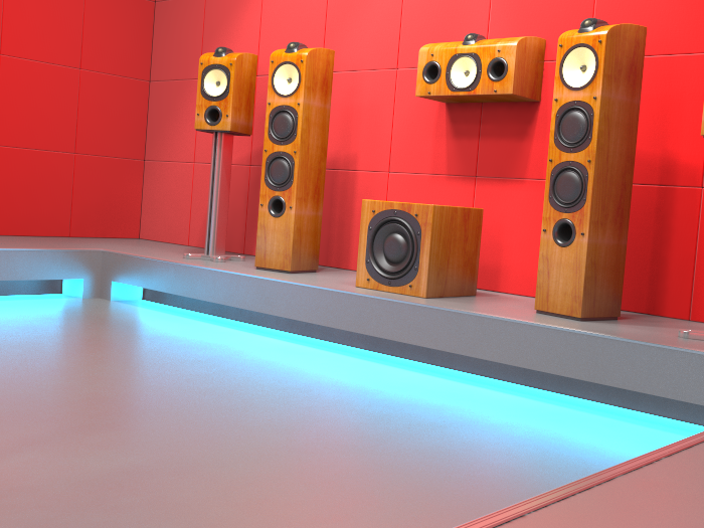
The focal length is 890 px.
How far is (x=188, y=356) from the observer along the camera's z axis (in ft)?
10.5

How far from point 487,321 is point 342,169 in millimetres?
1710

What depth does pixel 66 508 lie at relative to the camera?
164 cm

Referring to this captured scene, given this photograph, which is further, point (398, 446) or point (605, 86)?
point (605, 86)

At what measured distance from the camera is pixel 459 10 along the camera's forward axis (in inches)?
160

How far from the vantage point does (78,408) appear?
92.5 inches

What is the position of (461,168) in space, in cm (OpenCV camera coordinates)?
(49, -43, 405)

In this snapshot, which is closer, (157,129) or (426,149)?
(426,149)

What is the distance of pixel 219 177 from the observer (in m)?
4.41

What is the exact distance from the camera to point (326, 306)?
3520 millimetres

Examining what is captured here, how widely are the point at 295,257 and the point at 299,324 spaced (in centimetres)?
32

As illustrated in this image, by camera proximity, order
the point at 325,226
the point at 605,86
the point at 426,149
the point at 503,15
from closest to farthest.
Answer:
the point at 605,86 < the point at 503,15 < the point at 426,149 < the point at 325,226

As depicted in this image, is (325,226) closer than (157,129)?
Yes

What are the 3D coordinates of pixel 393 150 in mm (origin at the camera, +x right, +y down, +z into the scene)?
(201, -550, 4304)

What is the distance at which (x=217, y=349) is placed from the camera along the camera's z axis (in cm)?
338

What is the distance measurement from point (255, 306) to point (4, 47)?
2.30 meters

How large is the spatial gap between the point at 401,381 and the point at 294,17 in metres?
2.46

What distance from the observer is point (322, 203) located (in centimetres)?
418

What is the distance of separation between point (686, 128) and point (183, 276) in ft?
7.35

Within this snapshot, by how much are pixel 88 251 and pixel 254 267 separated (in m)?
0.91

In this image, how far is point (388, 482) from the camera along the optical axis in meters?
1.95

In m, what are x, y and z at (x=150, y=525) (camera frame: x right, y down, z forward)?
(-0.36, 0.47, 1.59)

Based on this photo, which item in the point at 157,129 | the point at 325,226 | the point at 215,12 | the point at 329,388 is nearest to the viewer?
the point at 329,388
